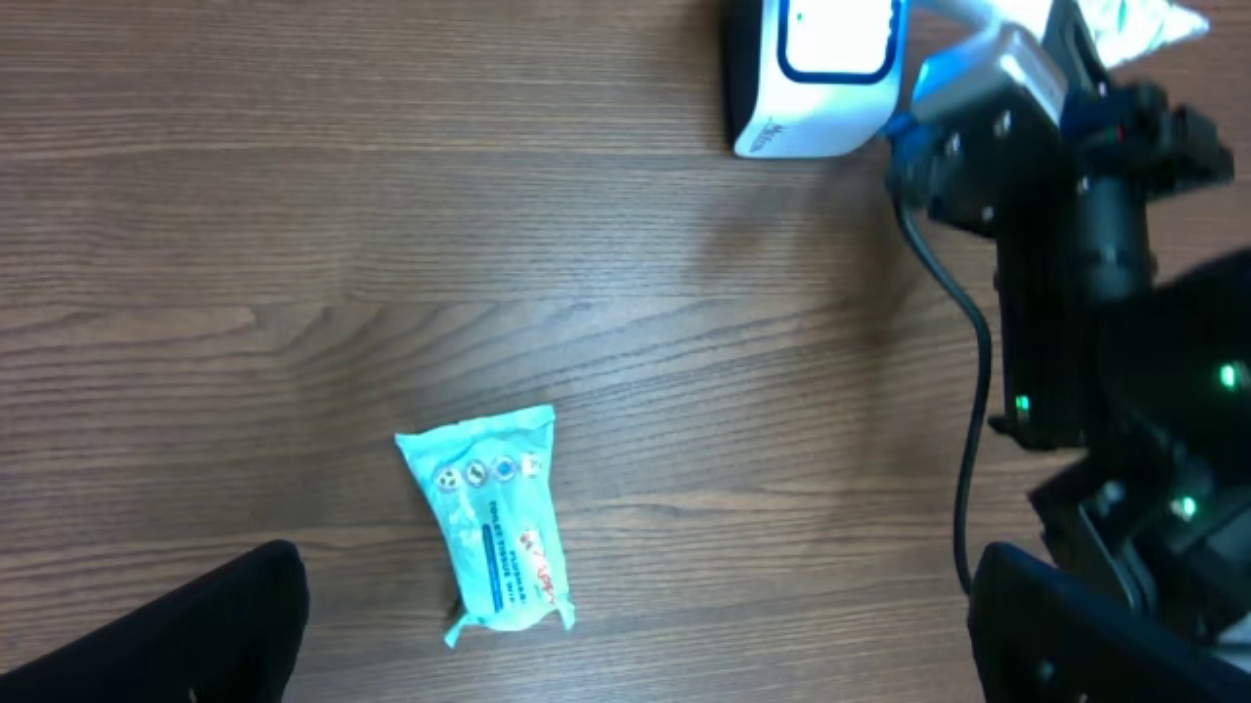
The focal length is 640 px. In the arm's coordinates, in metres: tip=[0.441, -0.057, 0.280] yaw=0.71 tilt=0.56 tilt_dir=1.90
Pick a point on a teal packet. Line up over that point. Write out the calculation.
Teal packet: at (479, 459)
Spot straight below the gripper: (518, 440)
Error right in the picture ≈ -0.021 m
Error up in the picture ≈ -0.011 m
Picture right, in the arm's axes = (cos(yaw), sin(yaw)) = (cos(0.71), sin(0.71)) = (0.758, 0.652)
Picture up, in the arm's axes = (-sin(yaw), cos(yaw)) = (-0.652, 0.758)
Move = error right × picture right + error up × picture up = -0.021 × (0.758, 0.652) + (-0.011) × (-0.652, 0.758) = (-0.009, -0.022) m
Target = tip + move = (0.441, -0.057) + (-0.009, -0.022) = (0.432, -0.079) m
Length of the move = √((-0.009)² + (-0.022)²) = 0.024 m
Already lined up (within 0.02 m)? 0.024 ≥ 0.02, so no
